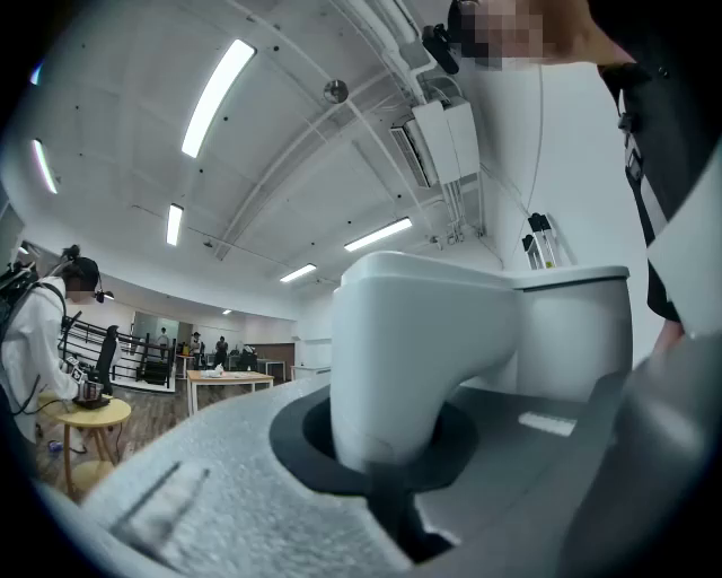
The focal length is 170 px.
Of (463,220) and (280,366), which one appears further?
(280,366)

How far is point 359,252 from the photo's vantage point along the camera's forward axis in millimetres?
3786

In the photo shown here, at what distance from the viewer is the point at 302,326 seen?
5040mm

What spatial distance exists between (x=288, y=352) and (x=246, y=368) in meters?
1.451

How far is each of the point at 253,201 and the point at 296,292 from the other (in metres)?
3.438

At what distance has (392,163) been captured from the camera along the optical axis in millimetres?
1523

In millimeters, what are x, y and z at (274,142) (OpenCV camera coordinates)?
(-1089, -1744, 1586)

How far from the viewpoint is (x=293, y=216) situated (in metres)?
2.738

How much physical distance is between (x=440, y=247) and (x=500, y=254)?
44.03 inches

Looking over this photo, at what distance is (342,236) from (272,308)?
301.2 cm

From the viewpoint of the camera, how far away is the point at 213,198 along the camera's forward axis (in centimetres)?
208.6

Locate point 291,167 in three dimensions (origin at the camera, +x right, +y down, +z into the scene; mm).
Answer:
(-957, -1561, 1907)

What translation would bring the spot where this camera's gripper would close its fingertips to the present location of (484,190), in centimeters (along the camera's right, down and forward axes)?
(166.6, -136.6, 178.0)

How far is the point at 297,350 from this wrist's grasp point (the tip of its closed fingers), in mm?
5517

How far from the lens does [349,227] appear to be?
3.102m

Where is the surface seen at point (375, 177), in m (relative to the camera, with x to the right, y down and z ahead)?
(0.156, -1.455, 2.090)

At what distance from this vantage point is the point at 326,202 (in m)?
2.552

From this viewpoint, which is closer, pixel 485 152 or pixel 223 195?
pixel 485 152

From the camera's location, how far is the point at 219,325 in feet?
15.740

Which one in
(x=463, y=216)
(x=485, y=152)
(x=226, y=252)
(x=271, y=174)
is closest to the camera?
(x=485, y=152)

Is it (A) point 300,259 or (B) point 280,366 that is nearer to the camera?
(A) point 300,259

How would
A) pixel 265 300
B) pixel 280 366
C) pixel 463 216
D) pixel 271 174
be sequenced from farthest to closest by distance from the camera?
pixel 280 366, pixel 265 300, pixel 463 216, pixel 271 174

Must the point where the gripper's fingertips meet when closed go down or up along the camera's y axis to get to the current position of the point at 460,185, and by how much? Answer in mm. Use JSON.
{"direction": "up", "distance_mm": 1440}

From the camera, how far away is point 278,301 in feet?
15.514

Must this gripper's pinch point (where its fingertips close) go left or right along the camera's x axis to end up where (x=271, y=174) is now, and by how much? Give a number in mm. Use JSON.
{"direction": "left", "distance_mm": 1282}

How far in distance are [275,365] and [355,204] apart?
615.6cm

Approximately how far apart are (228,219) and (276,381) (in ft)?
16.549
